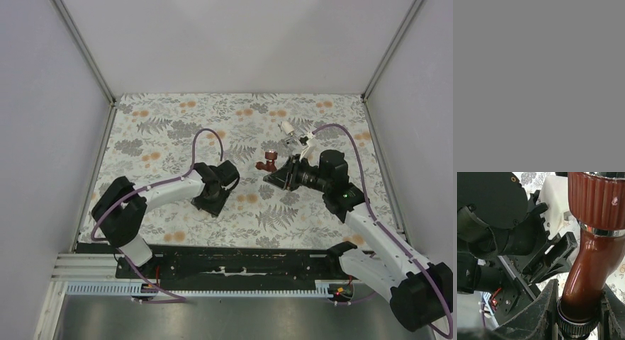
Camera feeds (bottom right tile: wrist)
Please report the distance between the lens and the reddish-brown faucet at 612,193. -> Approximately 0.082m.
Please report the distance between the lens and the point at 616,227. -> Approximately 0.091m.
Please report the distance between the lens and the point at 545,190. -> Approximately 0.271m.
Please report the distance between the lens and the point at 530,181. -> Approximately 0.617m.
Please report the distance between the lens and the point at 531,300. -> Approximately 0.505m.
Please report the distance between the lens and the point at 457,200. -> Approximately 0.178m.
